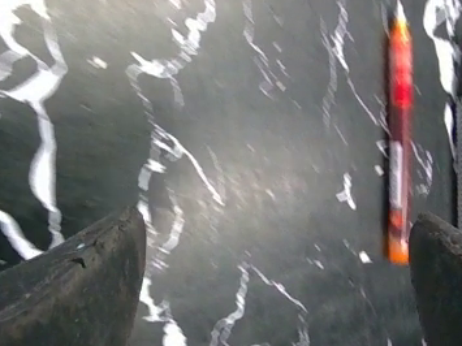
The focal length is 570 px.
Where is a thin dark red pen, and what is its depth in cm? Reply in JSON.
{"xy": [398, 31], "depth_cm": 26.1}
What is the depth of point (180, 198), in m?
0.229
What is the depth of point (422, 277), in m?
0.133
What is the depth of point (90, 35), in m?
0.207
